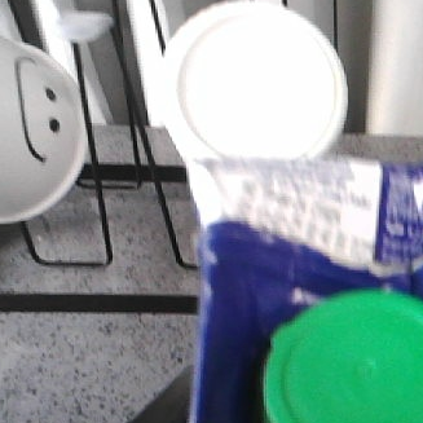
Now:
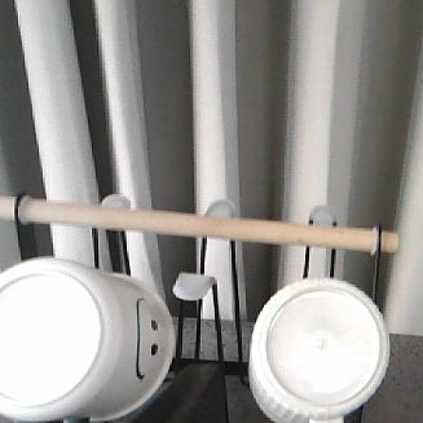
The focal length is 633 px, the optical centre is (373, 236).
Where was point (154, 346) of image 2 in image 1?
[53, 120]
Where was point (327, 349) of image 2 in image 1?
[265, 95]
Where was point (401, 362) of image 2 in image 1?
hidden
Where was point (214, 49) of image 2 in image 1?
out of view
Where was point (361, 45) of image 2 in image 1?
out of view
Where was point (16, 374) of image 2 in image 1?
out of view
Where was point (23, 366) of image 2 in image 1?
out of view
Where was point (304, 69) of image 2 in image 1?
out of view
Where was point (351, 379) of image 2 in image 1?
[298, 132]
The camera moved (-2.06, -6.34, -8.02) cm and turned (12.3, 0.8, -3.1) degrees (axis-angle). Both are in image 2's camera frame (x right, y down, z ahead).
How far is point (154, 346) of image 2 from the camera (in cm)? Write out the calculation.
In image 1: (53, 120)
Lens distortion: small
With the camera's turn undone = (53, 120) rotated by (-12.3, -0.8, 3.1) degrees = (51, 240)
Shift in y = 240 − 346 = -106 px
Pixels from centre = 240 − 236 = 4 px
Depth = (focal length × move down − pixels from centre × move ahead) / shift = (633 × (-6.34) − 4 × (-8.02)) / (-106) = (-4013.22 − (-32.08)) / (-106) = -3981.14 / (-106) = 37.6 cm
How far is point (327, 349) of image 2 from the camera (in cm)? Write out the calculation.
In image 1: (265, 95)
Lens distortion: small
With the camera's turn undone = (265, 95) rotated by (-12.3, -0.8, 3.1) degrees = (263, 227)
Shift in y = 227 − 349 = -122 px
Pixels from centre = 227 − 236 = -9 px
Depth = (focal length × move down − pixels from centre × move ahead) / shift = (633 × (-6.34) − (-9) × (-8.02)) / (-122) = (-4013.22 − 72.18) / (-122) = -4085.4 / (-122) = 33.5 cm
